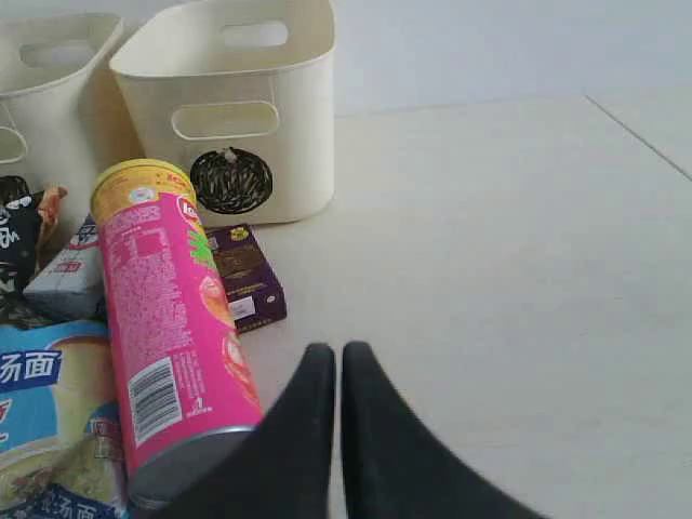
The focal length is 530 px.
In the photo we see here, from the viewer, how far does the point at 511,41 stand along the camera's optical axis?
62.5 centimetres

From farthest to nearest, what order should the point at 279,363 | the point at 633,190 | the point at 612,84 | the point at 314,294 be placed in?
the point at 612,84 → the point at 633,190 → the point at 314,294 → the point at 279,363

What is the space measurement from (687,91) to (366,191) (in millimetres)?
449

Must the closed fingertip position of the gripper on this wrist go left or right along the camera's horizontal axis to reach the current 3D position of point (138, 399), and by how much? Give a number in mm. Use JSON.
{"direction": "left", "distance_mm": 94}

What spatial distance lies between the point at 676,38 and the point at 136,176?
629mm

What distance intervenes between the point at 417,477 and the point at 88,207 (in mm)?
447

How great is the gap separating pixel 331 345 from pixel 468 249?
14.8 centimetres

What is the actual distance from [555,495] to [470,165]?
1.131 feet

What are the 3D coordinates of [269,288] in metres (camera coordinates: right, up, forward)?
(-0.050, -0.036, 0.366)

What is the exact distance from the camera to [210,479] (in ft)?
0.219

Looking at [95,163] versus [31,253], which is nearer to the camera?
[31,253]

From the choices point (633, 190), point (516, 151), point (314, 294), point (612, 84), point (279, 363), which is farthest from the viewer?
point (612, 84)

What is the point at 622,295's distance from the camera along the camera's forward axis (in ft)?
1.237

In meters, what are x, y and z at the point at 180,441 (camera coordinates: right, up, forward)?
(-0.069, -0.087, 0.228)

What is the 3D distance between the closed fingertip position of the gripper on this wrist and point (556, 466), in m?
0.212

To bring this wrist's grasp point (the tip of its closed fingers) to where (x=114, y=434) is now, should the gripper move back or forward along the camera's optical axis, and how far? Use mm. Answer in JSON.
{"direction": "forward", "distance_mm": 145}

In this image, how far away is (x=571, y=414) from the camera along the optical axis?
0.303 m

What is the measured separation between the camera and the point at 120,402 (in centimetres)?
25.8

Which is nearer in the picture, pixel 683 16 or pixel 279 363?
pixel 279 363

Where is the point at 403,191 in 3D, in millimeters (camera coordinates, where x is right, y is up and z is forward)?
(59, 43, 513)

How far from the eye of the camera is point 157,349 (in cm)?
26.1

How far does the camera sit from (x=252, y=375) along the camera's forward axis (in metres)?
0.342

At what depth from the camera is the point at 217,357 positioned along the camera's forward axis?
0.261m

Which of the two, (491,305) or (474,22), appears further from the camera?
(474,22)

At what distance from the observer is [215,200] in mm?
457

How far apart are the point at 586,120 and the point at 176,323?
20.78 inches

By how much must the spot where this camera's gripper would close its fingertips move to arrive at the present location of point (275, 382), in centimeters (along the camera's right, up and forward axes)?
(-4.2, -6.0, 21.6)
